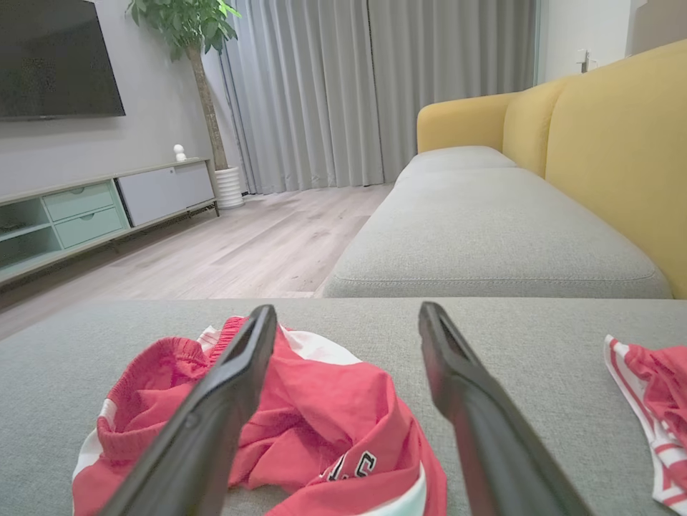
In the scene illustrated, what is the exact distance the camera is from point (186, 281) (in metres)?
1.691

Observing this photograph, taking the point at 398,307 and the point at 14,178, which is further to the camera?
the point at 14,178

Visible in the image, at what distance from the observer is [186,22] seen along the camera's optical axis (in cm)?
289.4

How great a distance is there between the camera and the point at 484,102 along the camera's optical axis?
2501mm

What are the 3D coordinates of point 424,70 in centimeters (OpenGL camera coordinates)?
(73.0, 167.7, -329.2)

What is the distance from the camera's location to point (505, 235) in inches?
25.35

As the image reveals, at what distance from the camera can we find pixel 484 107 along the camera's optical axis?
97.48 inches

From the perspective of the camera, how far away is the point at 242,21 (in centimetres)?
355.2

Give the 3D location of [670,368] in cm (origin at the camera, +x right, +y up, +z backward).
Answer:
(20.2, -6.7, -20.7)

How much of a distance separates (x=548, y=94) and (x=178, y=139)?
9.420 feet

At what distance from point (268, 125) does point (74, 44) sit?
6.053 ft

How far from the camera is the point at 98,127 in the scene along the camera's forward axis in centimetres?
245.5

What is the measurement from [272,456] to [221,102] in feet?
13.251

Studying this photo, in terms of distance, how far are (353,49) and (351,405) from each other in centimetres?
376.2

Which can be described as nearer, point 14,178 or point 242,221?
point 14,178

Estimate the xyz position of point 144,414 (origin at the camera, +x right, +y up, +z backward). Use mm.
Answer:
(-144, -113, -245)

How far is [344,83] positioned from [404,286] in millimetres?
3372

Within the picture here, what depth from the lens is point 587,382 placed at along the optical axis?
0.253 m

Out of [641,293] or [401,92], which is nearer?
[641,293]

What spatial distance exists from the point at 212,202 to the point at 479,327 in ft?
10.074

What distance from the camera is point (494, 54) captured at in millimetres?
3117

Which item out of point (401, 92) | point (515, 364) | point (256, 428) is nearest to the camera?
point (256, 428)

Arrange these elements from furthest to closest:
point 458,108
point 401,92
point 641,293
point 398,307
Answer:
point 401,92
point 458,108
point 641,293
point 398,307
